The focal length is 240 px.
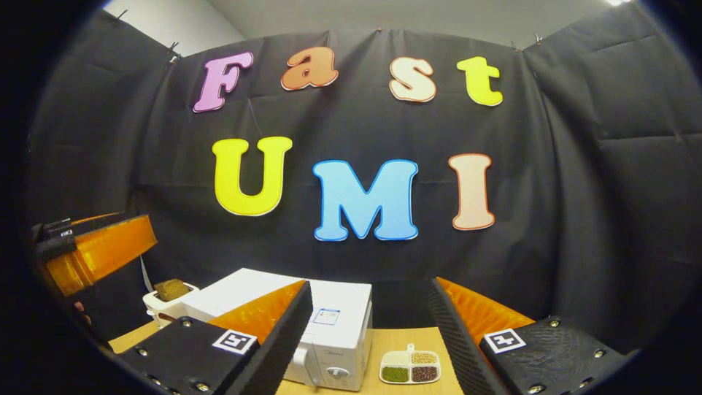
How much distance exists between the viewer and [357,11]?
1426 mm

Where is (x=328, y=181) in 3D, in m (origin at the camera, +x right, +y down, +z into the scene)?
(-0.071, -0.058, 0.744)

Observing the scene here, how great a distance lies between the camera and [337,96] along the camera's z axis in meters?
0.749

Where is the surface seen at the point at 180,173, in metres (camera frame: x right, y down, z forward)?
(-0.714, -0.100, 0.779)

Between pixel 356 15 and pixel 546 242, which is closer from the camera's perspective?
pixel 546 242

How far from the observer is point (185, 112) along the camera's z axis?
78.0 cm

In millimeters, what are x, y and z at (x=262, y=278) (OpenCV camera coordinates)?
(-242, 248, 567)

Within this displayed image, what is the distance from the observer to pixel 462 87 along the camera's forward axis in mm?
709

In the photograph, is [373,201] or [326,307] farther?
[373,201]

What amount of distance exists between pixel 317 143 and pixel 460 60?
69.0cm

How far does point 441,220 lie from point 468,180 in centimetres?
17.5

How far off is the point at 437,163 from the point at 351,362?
0.667 meters

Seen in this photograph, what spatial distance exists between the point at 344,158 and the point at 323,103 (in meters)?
0.241

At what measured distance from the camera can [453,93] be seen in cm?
71.1

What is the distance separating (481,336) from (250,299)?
1.656 feet

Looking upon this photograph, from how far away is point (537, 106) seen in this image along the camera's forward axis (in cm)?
62.4

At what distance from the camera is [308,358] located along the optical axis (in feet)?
1.062

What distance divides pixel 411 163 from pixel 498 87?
530 mm

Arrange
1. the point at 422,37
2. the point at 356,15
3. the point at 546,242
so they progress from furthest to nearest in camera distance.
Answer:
the point at 356,15, the point at 422,37, the point at 546,242

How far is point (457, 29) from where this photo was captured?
133.7cm

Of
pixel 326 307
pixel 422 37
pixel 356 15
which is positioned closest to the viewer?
pixel 326 307

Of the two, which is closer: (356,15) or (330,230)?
(330,230)

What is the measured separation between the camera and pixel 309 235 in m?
0.750
